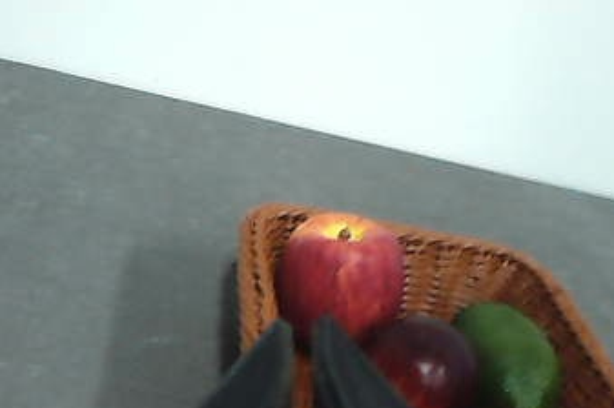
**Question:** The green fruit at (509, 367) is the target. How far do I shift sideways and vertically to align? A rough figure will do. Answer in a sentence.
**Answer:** I'd say 10 cm to the right and 18 cm down.

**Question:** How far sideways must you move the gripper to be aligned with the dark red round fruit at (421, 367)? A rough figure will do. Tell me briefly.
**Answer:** About 5 cm to the right.

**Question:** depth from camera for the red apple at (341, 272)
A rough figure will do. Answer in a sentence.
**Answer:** It's roughly 43 cm from the lens.

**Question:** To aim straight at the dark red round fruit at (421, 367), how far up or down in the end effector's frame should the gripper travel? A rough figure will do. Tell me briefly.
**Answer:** 16 cm down in the wrist view.

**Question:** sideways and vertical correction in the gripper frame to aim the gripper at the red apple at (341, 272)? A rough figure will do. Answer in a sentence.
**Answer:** The alignment correction needed for the red apple at (341, 272) in the gripper's frame is 2 cm to the right and 14 cm down.

